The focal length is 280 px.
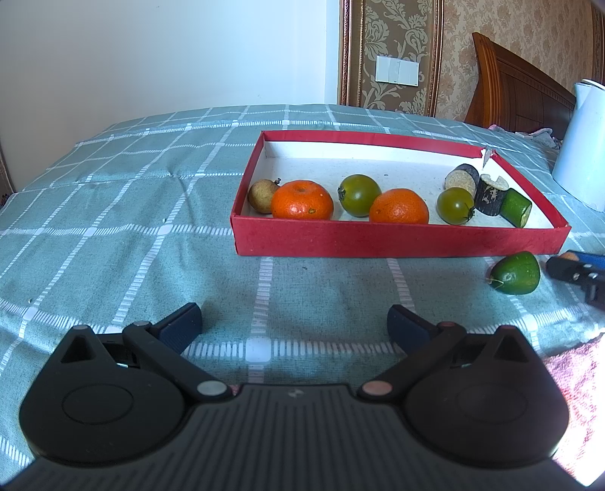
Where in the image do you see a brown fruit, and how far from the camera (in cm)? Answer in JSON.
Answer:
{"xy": [261, 195], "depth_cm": 21.5}

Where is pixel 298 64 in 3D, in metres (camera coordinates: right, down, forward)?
(0.012, -0.545, 0.761)

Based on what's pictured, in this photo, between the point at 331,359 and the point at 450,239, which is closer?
the point at 331,359

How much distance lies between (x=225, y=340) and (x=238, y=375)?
22 millimetres

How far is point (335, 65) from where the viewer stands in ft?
2.382

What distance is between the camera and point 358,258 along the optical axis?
7.63 inches

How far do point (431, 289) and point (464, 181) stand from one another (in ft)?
0.473

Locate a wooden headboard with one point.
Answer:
(518, 87)

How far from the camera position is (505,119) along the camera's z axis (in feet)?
2.862

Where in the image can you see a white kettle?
(582,147)

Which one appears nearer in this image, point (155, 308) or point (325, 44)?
point (155, 308)

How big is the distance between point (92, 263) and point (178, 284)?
0.291 feet

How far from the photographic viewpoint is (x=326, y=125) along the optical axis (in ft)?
1.499

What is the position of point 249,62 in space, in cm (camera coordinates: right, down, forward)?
(-13.7, -53.6, 72.6)

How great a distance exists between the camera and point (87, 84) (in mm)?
608

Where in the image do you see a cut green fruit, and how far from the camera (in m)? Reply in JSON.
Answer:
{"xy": [516, 273], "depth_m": 0.148}

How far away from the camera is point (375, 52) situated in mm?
706

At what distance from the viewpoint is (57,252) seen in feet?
0.629

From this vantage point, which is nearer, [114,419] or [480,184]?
[114,419]

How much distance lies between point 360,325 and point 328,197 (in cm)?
9.2

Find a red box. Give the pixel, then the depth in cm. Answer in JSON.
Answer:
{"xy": [401, 240], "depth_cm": 17.9}

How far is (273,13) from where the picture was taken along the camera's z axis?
0.641 meters
